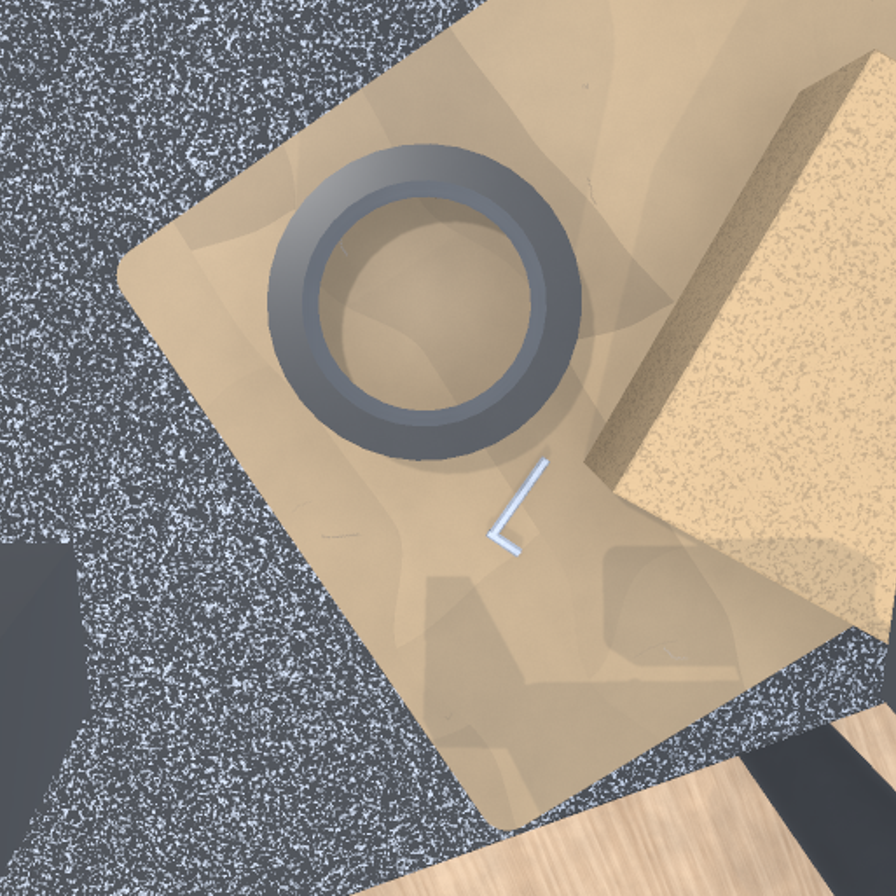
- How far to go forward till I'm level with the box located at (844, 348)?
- About 18.9 cm
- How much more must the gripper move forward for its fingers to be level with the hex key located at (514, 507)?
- About 23.8 cm
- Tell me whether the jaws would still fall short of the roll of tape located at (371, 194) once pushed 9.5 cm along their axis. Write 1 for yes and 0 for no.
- 1
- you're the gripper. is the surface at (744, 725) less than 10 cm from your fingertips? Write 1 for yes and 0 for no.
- 0
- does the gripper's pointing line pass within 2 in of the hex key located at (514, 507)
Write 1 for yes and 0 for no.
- 0
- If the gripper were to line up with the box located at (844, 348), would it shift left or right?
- Right
